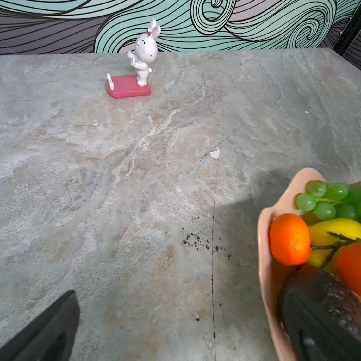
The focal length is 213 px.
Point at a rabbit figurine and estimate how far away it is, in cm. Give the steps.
Position in the image: (142, 56)
Edge pixels: (134, 48), (157, 55)
Size in the image = √((157 − 134)² + (55 − 48)²) = 24 px
Actual size ≈ 3.7 cm
Distance = focal length × actual size ÷ size in the image = 213 × 3.7 ÷ 24 = 32.8 cm
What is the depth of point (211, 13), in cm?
50.7
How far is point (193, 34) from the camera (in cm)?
52.6
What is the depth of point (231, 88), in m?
0.449
